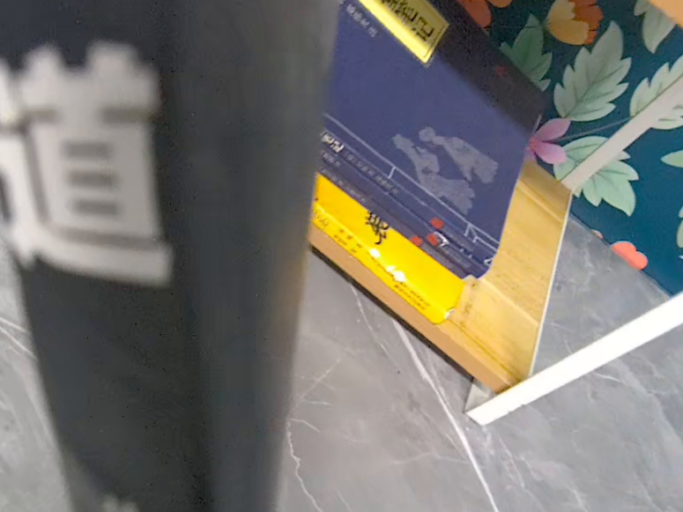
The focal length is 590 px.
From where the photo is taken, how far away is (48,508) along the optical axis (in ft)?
0.72

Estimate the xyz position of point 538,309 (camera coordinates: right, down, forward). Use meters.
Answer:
(0.112, 0.033, 0.406)

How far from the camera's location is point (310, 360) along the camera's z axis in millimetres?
337

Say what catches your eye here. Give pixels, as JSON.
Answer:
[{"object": "dark book", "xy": [148, 258]}]

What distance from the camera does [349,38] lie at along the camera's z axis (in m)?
0.36

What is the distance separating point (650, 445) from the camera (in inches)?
18.16

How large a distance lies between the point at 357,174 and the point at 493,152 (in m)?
0.09

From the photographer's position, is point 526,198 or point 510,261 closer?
point 510,261

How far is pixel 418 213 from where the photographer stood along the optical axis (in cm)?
33.8

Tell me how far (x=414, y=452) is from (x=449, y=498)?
2.8cm

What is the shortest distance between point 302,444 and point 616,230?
1.313ft

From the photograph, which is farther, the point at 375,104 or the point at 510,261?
the point at 510,261

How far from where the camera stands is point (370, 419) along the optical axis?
341 mm

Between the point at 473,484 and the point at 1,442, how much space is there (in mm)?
256

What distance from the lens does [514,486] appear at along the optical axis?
37.3 cm

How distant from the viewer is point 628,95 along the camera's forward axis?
54.4 centimetres

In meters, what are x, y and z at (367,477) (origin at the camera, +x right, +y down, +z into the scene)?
(0.011, 0.109, 0.320)
